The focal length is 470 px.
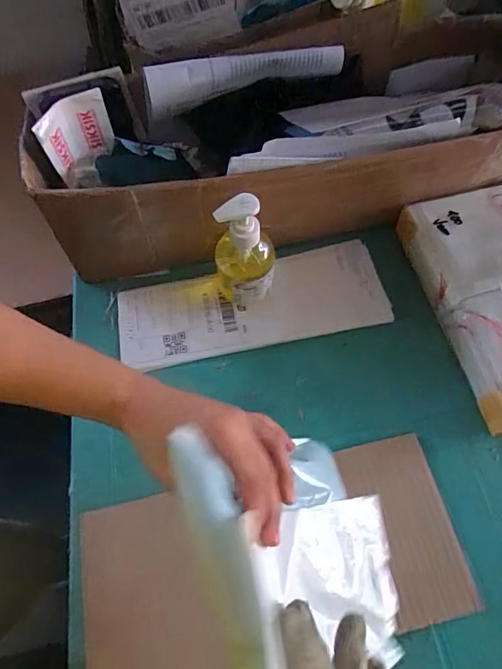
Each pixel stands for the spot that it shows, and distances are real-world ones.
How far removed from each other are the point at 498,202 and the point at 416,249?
0.111 m

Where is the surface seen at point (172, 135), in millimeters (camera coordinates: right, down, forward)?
(-94, -237, 542)

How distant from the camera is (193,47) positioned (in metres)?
0.482

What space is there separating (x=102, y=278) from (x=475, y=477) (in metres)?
0.448

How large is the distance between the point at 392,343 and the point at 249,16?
384mm

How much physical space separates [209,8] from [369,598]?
0.534m

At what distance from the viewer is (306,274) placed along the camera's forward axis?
565 millimetres

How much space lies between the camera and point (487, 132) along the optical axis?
45.3cm

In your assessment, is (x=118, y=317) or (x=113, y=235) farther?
(x=118, y=317)

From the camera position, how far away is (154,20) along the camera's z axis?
0.453m

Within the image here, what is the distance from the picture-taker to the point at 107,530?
0.457 meters

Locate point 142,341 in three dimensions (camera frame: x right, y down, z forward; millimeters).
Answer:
(-121, 6, 531)

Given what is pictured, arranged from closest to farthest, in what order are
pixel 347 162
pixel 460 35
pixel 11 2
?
pixel 347 162 → pixel 460 35 → pixel 11 2

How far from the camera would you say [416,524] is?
0.455m

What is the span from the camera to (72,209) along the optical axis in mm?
444

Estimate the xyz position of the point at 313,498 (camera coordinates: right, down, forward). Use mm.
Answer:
(47, 120, 366)

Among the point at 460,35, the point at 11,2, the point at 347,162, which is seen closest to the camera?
the point at 347,162

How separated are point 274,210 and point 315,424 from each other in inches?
8.96

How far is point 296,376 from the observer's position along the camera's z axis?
1.701 feet

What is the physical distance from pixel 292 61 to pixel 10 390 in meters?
0.426

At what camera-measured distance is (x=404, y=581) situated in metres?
0.439

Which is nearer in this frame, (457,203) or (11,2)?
(457,203)

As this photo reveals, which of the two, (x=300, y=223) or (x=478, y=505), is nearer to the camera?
(x=478, y=505)
